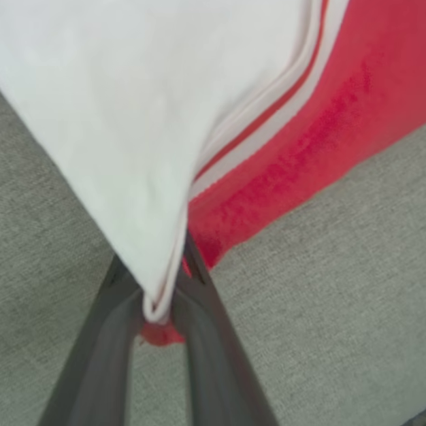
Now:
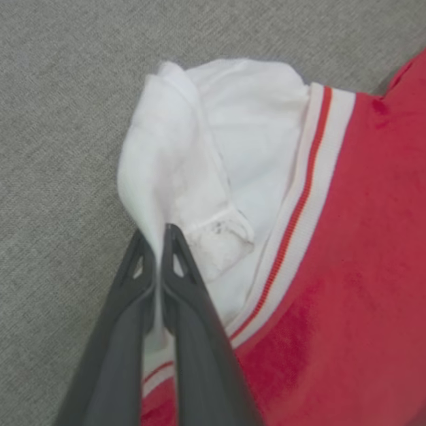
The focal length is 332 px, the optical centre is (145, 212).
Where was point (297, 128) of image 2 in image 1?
out of view
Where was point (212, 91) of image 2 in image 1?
out of view
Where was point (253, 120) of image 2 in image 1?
out of view
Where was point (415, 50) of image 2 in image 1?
out of view
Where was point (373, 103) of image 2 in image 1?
out of view
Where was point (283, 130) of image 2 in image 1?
out of view
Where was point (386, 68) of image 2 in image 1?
out of view
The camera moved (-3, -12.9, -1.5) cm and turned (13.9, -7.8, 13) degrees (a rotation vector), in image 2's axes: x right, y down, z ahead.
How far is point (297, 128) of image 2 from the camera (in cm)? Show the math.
Match in image 1: out of view, so can't triangulate
Depth ≈ 13.1 cm
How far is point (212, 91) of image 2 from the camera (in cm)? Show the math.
Match in image 1: out of view, so can't triangulate
Depth ≈ 13.2 cm
